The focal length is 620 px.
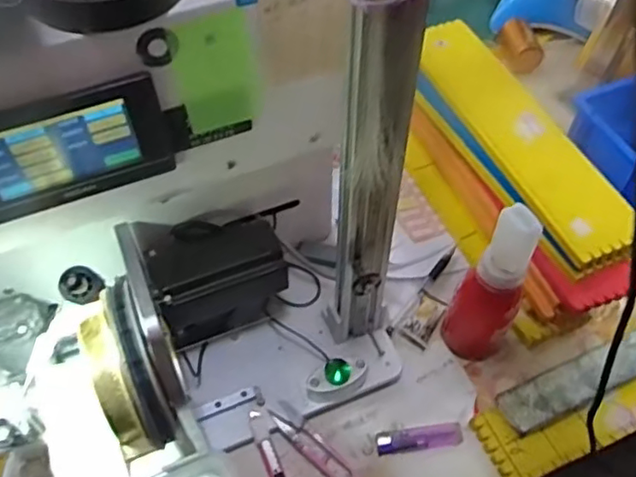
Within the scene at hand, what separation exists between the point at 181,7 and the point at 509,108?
424 mm

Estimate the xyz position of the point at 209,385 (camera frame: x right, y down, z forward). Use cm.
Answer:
(-10.6, 14.4, 59.6)

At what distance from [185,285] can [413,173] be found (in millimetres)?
345

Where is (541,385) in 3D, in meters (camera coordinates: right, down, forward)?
(0.211, 0.140, 0.583)

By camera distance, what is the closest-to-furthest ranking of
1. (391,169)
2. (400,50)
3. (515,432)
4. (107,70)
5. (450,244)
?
(400,50)
(107,70)
(391,169)
(515,432)
(450,244)

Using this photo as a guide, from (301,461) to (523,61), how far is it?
588 mm

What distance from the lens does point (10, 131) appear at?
385 mm

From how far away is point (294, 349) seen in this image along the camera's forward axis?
611 millimetres

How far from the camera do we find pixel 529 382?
586 mm

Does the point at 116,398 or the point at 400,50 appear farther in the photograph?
the point at 116,398

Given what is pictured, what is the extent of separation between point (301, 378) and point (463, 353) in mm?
164

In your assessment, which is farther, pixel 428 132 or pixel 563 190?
pixel 428 132

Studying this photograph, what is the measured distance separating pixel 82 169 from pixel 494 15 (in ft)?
2.244

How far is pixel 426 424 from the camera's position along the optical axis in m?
0.580

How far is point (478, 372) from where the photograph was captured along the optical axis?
24.20 inches

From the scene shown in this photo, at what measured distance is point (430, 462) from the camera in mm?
562

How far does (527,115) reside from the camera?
66.7 cm

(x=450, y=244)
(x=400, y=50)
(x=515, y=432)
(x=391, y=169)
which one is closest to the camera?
(x=400, y=50)

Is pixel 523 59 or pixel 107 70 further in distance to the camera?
pixel 523 59

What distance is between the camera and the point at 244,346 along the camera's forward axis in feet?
2.021

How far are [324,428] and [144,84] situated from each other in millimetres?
356

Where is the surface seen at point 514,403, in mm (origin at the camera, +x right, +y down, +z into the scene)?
(183, 154, 574)

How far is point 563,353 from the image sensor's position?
59.7 cm
